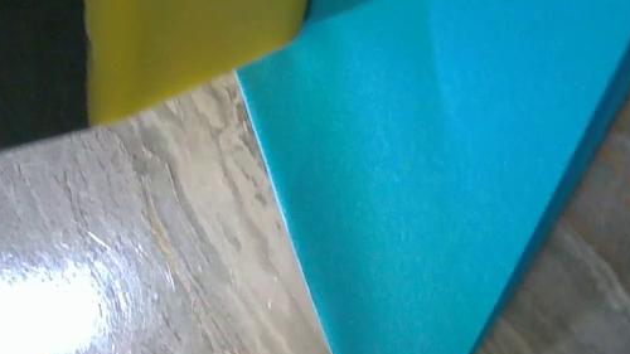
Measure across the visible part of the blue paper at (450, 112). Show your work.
Real size ≈ 4.8 cm
Opposite edges: (303, 29), (574, 182)
Apparent size = sqrt((574 - 303)^2 + (182 - 29)^2) = 311 px
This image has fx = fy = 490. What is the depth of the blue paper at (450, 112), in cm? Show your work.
Depth = focal length * real size / apparent size = 490 * 4.8 / 311 = 7.6 cm
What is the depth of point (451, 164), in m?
0.071
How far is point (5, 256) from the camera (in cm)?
16.5
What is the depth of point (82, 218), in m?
0.133
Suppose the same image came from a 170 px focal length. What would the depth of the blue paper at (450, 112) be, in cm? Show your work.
Depth = focal length * real size / apparent size = 170 * 4.8 / 311 = 2.6 cm
